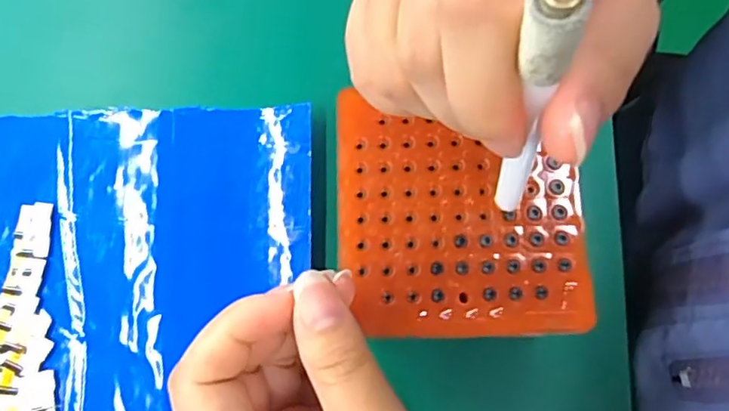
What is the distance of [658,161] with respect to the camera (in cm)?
27.0

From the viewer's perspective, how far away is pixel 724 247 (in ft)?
0.73

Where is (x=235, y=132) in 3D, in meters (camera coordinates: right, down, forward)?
(-0.062, -0.035, 0.280)

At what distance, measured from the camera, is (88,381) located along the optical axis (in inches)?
10.16

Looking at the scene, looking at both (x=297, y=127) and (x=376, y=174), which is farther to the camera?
(x=297, y=127)

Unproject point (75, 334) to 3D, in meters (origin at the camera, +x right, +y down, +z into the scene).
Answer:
(-0.131, 0.058, 0.262)

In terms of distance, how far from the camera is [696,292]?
9.04 inches

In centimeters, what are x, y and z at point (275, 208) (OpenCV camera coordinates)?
(-4.2, 0.2, 27.0)

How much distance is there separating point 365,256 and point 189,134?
0.13m

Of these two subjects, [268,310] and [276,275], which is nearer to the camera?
[268,310]

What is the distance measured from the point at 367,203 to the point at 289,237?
7.4 cm

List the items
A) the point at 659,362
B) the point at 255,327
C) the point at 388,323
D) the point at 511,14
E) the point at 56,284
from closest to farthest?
the point at 511,14
the point at 255,327
the point at 388,323
the point at 659,362
the point at 56,284

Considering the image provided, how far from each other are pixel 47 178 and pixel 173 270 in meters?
0.08

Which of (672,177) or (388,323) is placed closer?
(388,323)

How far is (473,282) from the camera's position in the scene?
19.4 cm

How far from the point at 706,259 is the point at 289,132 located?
18.6 cm

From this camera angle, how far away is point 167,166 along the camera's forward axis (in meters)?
0.28

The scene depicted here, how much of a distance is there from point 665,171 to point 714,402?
3.89 inches

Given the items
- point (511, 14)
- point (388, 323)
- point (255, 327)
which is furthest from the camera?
point (388, 323)

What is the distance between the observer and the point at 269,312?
15.9 centimetres

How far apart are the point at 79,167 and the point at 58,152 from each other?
0.042ft

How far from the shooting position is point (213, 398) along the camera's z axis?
5.89 inches

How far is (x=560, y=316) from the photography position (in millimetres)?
189
